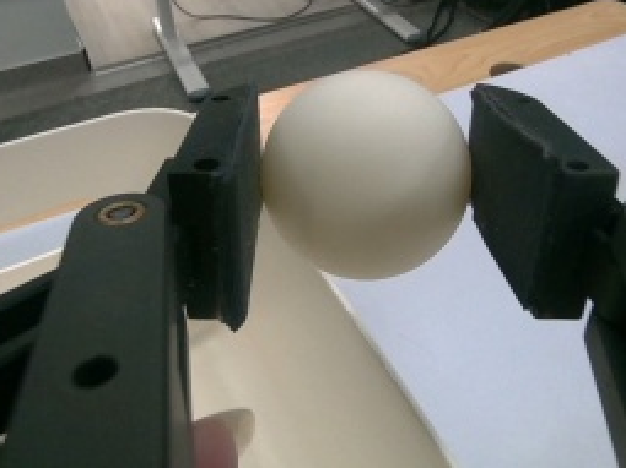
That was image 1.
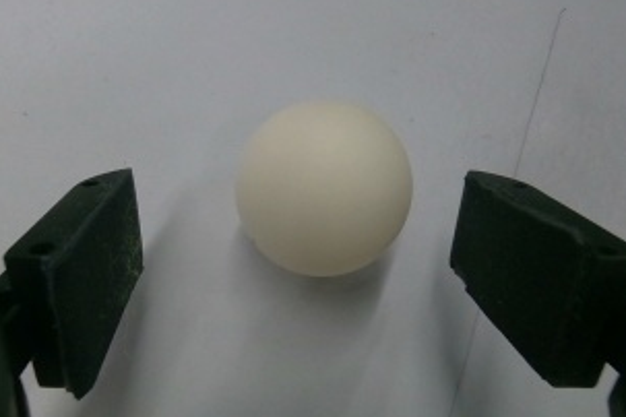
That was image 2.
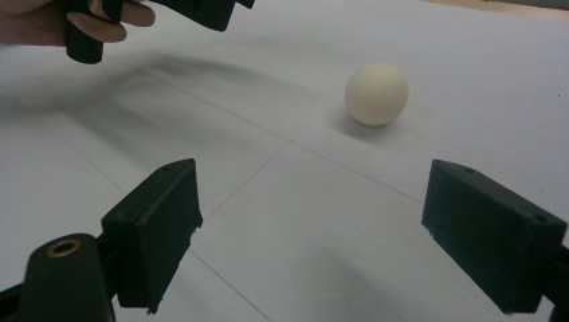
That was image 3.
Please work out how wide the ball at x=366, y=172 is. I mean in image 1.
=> 4.3 centimeters.
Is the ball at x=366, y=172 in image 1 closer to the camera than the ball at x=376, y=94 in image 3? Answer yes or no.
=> Yes.
